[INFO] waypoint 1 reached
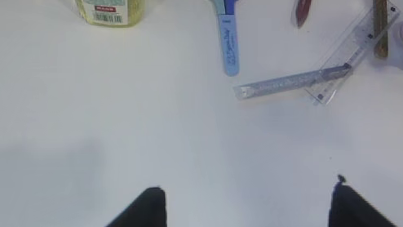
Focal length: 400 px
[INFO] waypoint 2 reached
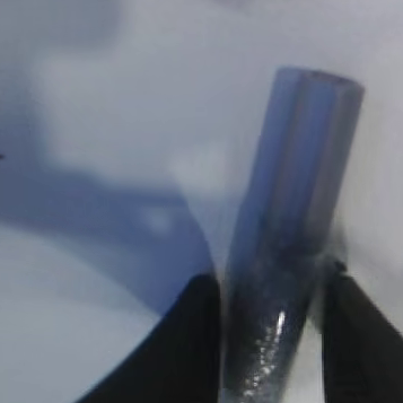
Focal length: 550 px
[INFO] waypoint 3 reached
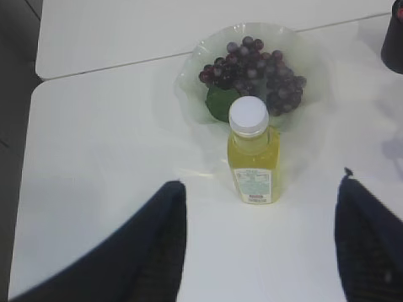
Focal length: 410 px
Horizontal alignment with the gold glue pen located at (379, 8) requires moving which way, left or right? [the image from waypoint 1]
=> right
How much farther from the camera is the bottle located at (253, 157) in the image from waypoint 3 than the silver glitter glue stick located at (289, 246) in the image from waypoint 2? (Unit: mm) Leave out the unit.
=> 357
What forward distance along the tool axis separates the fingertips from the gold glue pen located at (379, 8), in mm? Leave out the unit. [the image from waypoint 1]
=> 379
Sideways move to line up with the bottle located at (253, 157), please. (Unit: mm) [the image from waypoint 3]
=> left by 4
